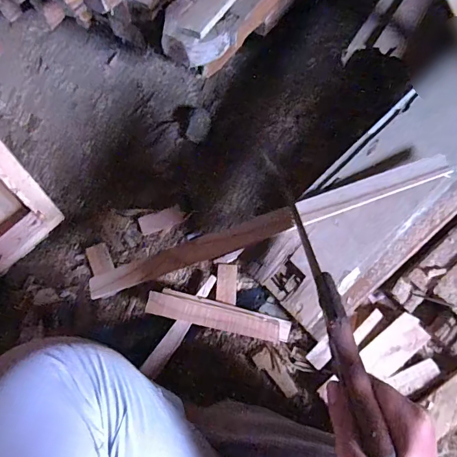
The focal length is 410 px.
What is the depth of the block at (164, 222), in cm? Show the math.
Endpoints: (139, 227), (185, 213)
True size ≈ 8.8 cm
Size in the image = √((185 − 139)² + (227 − 213)²) = 48 px
Depth = focal length × true size / size in the image = 410 × 8.8 / 48 = 75.2 cm
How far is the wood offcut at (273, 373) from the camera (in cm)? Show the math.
Endpoints: (256, 352), (297, 393)
True size ≈ 9.0 cm
Size in the image = √((297 − 256)² + (393 − 352)²) = 58 px
Depth = focal length × true size / size in the image = 410 × 9.0 / 58 = 63.6 cm
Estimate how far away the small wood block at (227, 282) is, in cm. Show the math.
Endpoints: (227, 264), (225, 303)
True size ≈ 6.8 cm
Size in the image = √((227 − 225)² + (303 − 264)²) = 39 px
Depth = focal length × true size / size in the image = 410 × 6.8 / 39 = 71.5 cm
